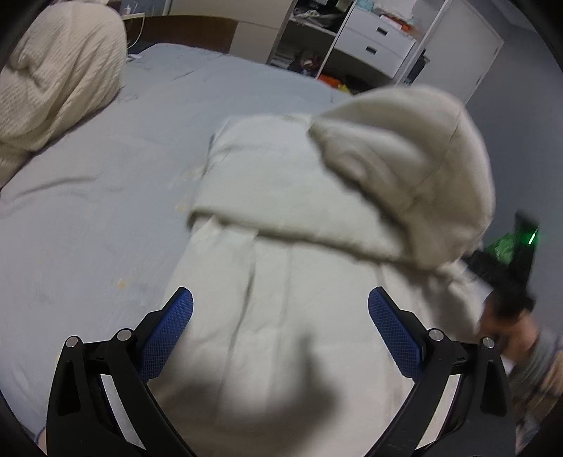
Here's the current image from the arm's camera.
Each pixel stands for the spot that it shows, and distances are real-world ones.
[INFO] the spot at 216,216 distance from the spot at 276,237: 6.6 centimetres
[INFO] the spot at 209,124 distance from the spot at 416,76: 213.9 centimetres
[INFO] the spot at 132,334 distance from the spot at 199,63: 88.3 centimetres
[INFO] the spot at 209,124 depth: 36.2 centimetres
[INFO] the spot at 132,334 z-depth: 6.1 centimetres
